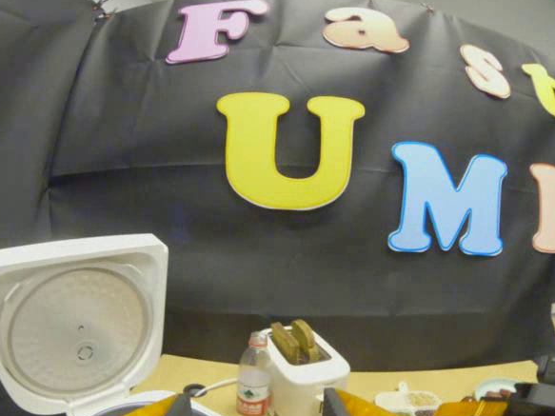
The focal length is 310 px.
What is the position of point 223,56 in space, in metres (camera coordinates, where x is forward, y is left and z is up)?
(0.767, 0.142, 0.504)

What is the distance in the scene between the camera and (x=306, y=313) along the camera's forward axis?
2.411ft

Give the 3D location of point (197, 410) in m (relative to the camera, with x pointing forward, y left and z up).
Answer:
(0.336, 0.116, -0.329)

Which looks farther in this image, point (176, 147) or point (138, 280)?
point (176, 147)

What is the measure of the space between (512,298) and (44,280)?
1098mm

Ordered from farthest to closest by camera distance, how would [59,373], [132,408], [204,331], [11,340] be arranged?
1. [204,331]
2. [132,408]
3. [59,373]
4. [11,340]

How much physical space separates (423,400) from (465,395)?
14.6 centimetres

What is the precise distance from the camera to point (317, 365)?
0.495m

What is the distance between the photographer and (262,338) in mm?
521

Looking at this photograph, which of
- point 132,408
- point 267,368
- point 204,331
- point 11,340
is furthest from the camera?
point 204,331

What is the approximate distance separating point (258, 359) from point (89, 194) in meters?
0.666

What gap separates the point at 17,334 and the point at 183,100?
0.731 metres

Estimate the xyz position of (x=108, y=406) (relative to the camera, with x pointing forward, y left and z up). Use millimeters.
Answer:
(302, 251, -316)

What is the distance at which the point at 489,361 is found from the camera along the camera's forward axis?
0.696 m

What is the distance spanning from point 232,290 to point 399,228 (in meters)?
0.464

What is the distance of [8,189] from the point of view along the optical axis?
57.0 cm

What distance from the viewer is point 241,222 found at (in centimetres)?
74.4

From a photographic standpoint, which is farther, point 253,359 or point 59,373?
point 253,359

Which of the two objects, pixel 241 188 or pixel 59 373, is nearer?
pixel 59 373

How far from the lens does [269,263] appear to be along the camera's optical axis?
2.430 ft

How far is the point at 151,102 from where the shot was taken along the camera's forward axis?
2.489 ft

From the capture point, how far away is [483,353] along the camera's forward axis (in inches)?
27.52

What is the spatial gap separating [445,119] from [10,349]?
1.034 metres
